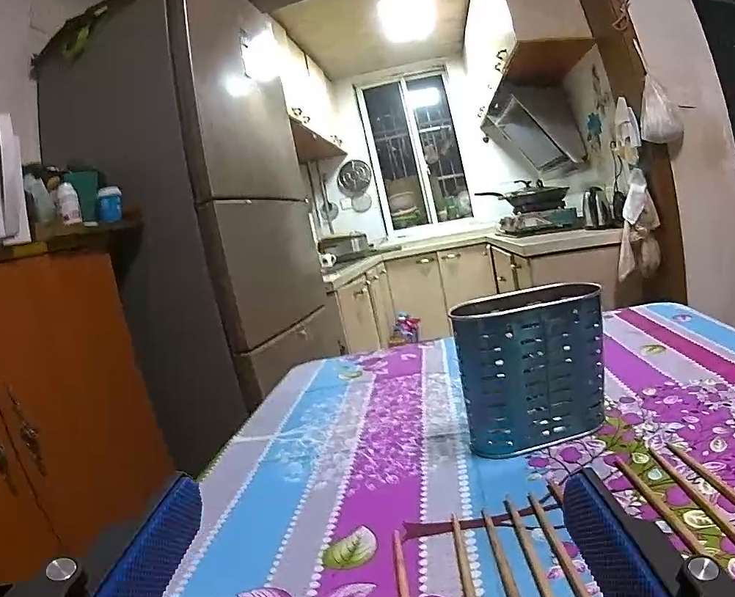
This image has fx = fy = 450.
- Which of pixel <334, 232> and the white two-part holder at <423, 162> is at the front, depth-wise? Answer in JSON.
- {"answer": null}
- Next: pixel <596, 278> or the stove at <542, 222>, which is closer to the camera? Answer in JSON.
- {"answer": "pixel <596, 278>"}
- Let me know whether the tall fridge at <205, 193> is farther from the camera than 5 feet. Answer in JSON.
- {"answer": false}
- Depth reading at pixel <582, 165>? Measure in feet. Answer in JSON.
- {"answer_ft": 7.4}
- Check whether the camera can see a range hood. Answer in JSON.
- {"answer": true}
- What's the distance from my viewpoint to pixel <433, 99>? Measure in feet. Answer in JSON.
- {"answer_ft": 12.0}
